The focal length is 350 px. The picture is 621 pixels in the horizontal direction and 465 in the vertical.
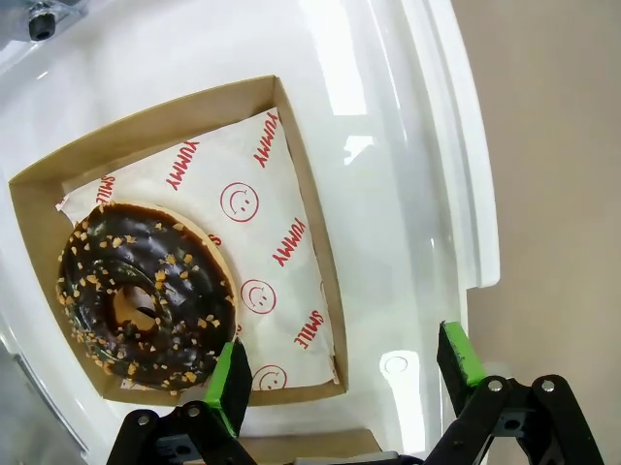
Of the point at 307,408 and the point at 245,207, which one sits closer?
the point at 245,207

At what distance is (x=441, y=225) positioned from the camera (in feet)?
0.464

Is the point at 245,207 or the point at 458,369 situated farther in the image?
the point at 245,207

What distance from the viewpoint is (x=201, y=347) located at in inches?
5.55

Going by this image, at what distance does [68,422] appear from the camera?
20.0 cm

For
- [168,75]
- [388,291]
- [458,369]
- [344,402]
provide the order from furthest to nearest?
[344,402], [388,291], [168,75], [458,369]

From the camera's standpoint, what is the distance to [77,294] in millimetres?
136

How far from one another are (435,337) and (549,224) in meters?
0.084

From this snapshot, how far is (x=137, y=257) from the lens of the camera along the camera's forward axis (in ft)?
0.437

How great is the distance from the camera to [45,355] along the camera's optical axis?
0.189 metres

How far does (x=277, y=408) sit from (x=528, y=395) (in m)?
0.137

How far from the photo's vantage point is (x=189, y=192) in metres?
0.147

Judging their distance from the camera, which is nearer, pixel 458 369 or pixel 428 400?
pixel 458 369

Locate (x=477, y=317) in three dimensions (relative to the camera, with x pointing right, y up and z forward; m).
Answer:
(0.089, -0.042, 0.167)

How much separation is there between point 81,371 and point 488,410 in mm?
238

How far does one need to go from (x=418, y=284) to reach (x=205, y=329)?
0.096m

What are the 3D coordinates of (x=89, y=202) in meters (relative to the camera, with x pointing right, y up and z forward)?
(-0.108, 0.017, 0.149)

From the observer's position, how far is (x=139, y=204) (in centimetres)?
14.6

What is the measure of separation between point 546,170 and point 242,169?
0.474 feet

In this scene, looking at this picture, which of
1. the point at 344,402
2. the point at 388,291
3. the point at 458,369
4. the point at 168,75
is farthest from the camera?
the point at 344,402

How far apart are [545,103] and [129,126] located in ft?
0.616

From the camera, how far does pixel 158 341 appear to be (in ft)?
0.463

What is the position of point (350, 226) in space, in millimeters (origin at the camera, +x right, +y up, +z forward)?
(18, 5, 149)
